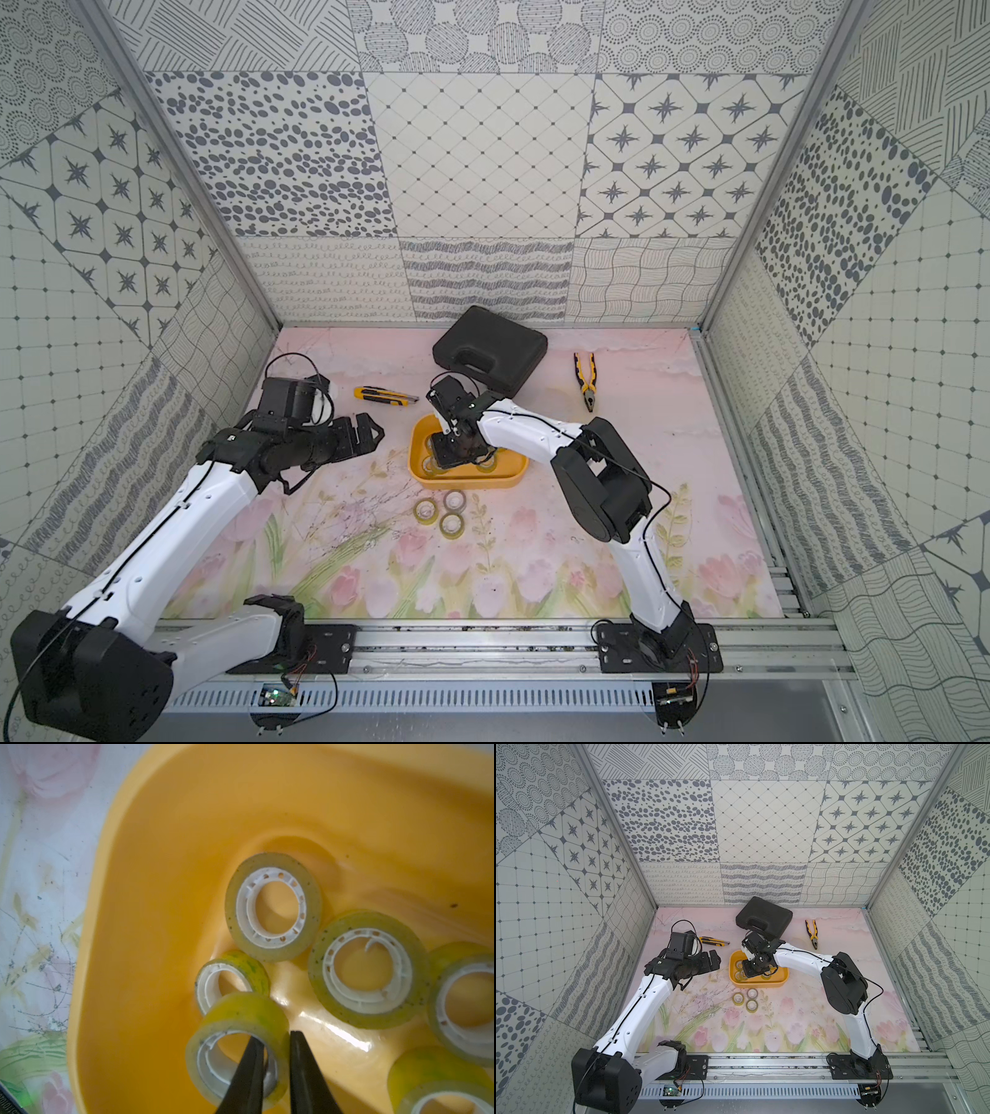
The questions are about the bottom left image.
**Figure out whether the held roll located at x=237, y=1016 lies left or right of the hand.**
left

